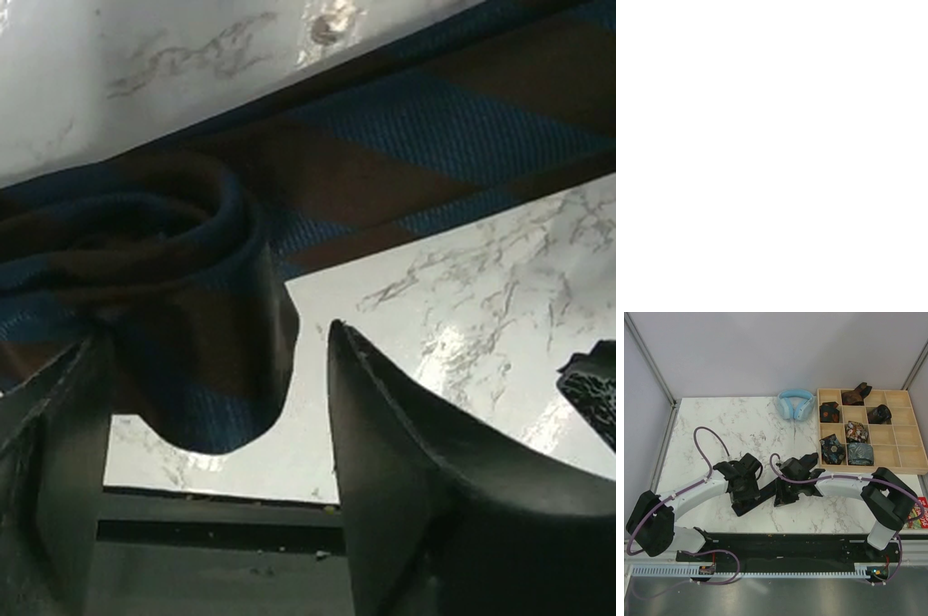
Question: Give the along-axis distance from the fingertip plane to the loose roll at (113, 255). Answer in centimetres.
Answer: 0.5 centimetres.

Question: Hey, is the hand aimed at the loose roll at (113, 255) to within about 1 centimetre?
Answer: No.

